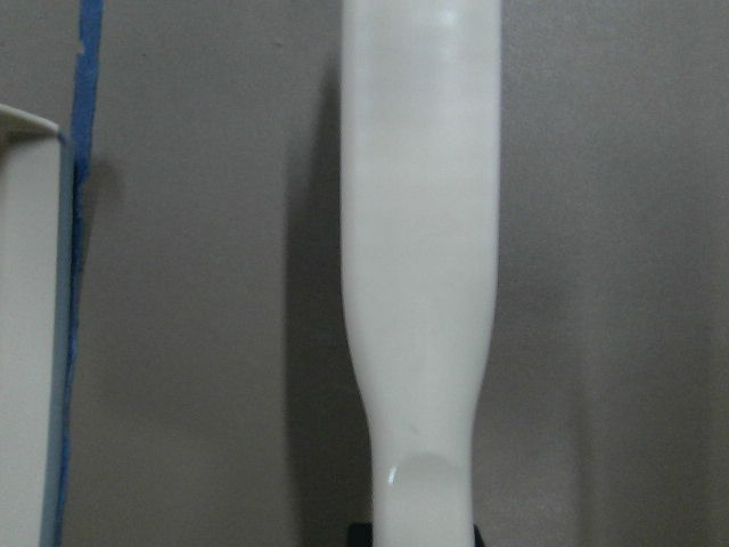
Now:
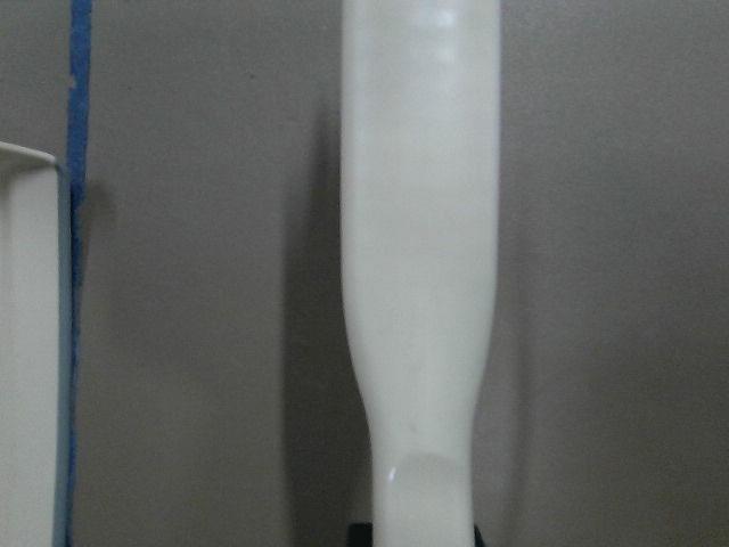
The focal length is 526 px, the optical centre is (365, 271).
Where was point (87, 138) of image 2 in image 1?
[94, 108]
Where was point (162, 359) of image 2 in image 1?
[169, 355]
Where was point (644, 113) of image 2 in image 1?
[709, 95]
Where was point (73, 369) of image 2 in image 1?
[68, 365]
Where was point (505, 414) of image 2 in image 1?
[554, 425]
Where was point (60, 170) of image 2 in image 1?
[64, 141]
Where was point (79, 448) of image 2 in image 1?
[71, 454]
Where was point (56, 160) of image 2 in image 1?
[59, 129]
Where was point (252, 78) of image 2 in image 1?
[279, 47]
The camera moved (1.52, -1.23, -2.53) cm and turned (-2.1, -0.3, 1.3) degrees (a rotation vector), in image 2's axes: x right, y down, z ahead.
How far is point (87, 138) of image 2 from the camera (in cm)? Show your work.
Same point in image 1: (94, 108)
Lens distortion: small
Without the rotation = (94, 108) rotated by (2.1, 0.3, -1.3) degrees = (90, 93)
Disparity in y = 93 - 138 = -45 px
Pixels from centre = 93 - 271 = -178 px
Depth = (focal length × move down - pixels from centre × move ahead) / disparity = (526 × (-1.23) - (-178) × (-2.53)) / (-45) = (-646.98 - 450.34) / (-45) = -1097.32 / (-45) = 24.4 cm
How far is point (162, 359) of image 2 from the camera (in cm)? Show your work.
Same point in image 1: (169, 355)
Lens distortion: small
Without the rotation = (169, 355) rotated by (2.1, 0.3, -1.3) degrees = (175, 340)
Disparity in y = 340 - 359 = -19 px
Pixels from centre = 340 - 271 = 69 px
Depth = (focal length × move down - pixels from centre × move ahead) / disparity = (526 × (-1.23) - 69 × (-2.53)) / (-19) = (-646.98 - (-174.57)) / (-19) = -472.41 / (-19) = 24.9 cm
